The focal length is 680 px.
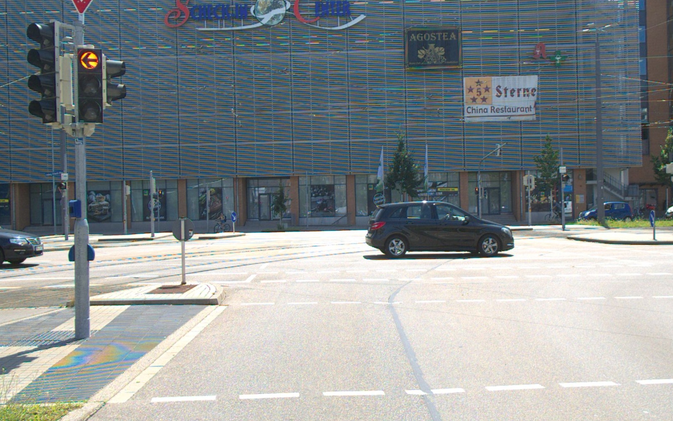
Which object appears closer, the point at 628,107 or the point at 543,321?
the point at 543,321

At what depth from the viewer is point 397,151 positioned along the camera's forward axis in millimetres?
55290

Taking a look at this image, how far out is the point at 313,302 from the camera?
10.9 metres

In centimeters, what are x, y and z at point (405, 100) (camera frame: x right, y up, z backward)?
(650, 985, -6345)

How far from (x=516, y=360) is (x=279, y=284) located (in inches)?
283

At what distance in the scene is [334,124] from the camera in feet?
209

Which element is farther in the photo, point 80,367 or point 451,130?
point 451,130

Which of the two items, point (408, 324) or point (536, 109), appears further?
point (536, 109)

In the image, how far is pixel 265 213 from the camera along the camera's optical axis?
218ft

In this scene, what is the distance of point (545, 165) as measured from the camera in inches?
2175

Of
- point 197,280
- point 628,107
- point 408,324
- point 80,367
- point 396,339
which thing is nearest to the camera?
point 80,367

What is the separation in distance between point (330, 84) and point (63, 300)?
177ft

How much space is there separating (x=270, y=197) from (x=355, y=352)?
59770mm

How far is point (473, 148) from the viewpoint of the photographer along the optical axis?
6311 centimetres

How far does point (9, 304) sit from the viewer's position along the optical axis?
1111 centimetres

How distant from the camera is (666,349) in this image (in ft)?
23.5

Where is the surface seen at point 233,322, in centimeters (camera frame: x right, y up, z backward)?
(-137, -142, -903)

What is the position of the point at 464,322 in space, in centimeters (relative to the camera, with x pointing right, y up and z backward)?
(170, -142, -893)

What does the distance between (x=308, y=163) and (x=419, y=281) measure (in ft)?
166

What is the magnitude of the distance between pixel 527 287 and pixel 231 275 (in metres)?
6.44

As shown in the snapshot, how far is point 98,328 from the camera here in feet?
28.1

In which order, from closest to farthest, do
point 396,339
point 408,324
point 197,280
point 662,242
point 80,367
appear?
1. point 80,367
2. point 396,339
3. point 408,324
4. point 197,280
5. point 662,242

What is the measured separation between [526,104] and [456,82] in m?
6.82
